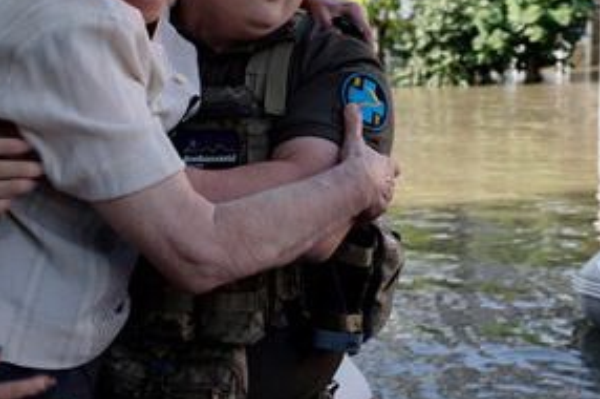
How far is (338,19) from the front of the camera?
2368 millimetres

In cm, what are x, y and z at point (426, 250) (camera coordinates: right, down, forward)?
(105, 43, 893)

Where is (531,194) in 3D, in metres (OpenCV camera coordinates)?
(2.43, -0.06, 11.48)

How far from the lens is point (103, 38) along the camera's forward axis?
159cm

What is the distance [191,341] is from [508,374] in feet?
13.9

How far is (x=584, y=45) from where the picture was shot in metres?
38.5

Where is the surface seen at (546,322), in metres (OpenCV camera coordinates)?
(1.56, 0.79, 6.93)

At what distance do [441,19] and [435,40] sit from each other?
705 mm

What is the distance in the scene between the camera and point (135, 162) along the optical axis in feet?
5.22

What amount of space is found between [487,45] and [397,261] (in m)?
32.3

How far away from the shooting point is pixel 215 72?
221 cm

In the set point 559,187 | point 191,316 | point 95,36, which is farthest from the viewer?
point 559,187

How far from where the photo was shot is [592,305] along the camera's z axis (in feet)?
21.6

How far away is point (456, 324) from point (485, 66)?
28.4 metres

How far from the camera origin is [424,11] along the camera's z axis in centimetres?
3542

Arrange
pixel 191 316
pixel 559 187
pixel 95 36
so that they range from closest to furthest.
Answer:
pixel 95 36 < pixel 191 316 < pixel 559 187

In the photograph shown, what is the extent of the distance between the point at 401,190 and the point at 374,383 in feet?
21.1

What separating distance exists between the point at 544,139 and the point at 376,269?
14862 mm

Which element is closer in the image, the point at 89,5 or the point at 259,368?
the point at 89,5

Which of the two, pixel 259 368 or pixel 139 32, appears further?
pixel 259 368

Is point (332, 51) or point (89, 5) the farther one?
point (332, 51)

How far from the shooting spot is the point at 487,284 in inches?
307

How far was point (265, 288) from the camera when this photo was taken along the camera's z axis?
6.74 feet
